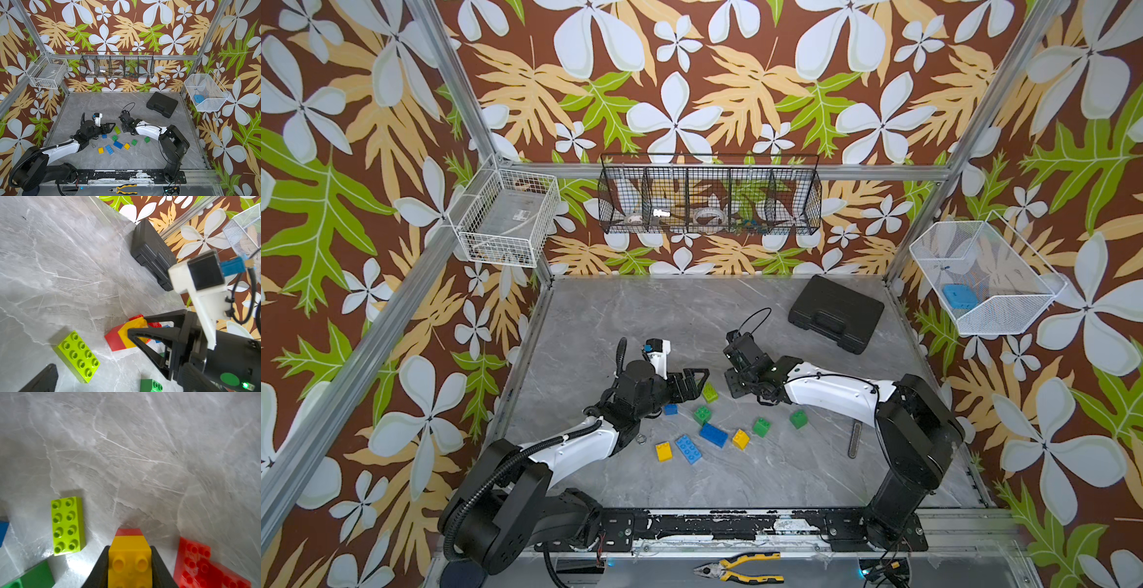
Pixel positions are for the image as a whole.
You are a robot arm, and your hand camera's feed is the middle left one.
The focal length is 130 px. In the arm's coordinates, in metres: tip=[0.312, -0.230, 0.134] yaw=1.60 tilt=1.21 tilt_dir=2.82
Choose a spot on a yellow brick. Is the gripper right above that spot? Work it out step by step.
Yellow brick: at (129, 339)
Spot straight below the gripper: (54, 381)
Gap right in the image ≈ 0.081 m
Gap up in the image ≈ 0.055 m
Image right, in the arm's axes = (cos(yaw), sin(yaw)) = (cos(1.60), sin(1.60)) = (-0.029, 1.000)
Image up, in the arm's axes = (-sin(yaw), cos(yaw)) = (-1.000, -0.029)
Move = gap right × image right + gap up × image up = 0.081 × (-0.029, 1.000) + 0.055 × (-1.000, -0.029) = (-0.057, 0.079) m
Goal = tip + move = (0.312, -0.230) + (-0.057, 0.079) = (0.255, -0.151) m
Distance to move = √((-0.057)² + 0.079²) = 0.097 m
Lined up (within 0.02 m)? 0.097 ≥ 0.02, so no
